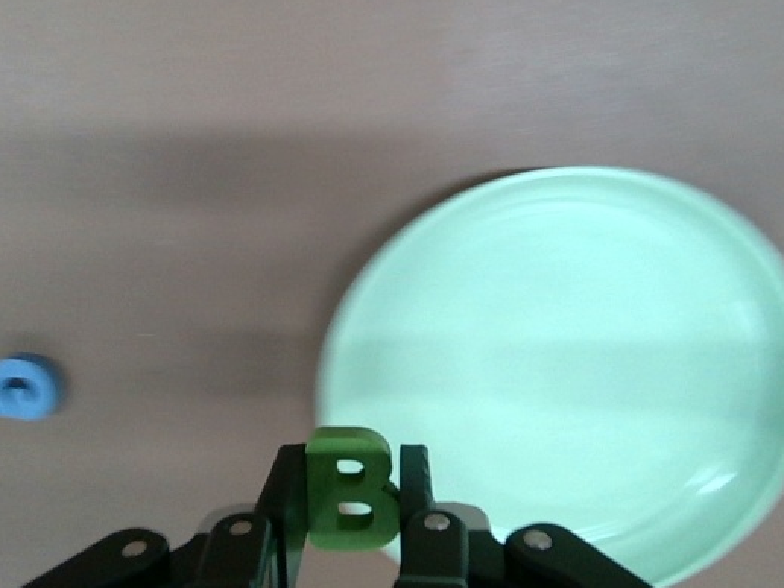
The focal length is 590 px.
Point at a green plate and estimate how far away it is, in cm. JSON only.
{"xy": [591, 339], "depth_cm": 25.5}
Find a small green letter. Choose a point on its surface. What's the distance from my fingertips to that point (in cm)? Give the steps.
Where the fingertips would meet: pixel (352, 476), depth ~ 16.4 cm
Small green letter: pixel (351, 494), depth ~ 14.3 cm
Forward = object depth - fingertip depth = 14.3 - 16.4 = -2.1 cm
Right of the fingertips ~ 0.1 cm
Down from the fingertips ~ -0.3 cm
Straight-line distance = sqrt(forward**2 + right**2 + down**2) = sqrt((-2.1)**2 + 0.1**2 + (-0.3)**2) = 2.1 cm
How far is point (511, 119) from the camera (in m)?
0.24
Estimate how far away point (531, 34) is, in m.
0.23
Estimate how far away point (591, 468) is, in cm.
26.9
